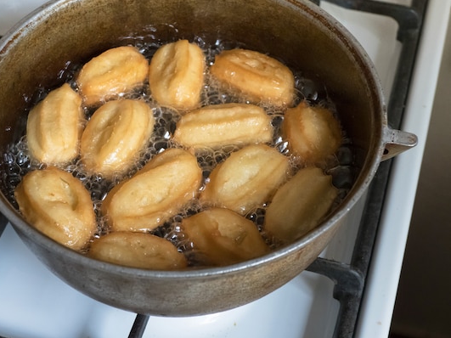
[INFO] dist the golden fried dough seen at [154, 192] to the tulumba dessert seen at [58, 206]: 6 cm
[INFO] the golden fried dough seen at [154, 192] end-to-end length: 7 cm
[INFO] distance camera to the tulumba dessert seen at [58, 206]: 56 cm
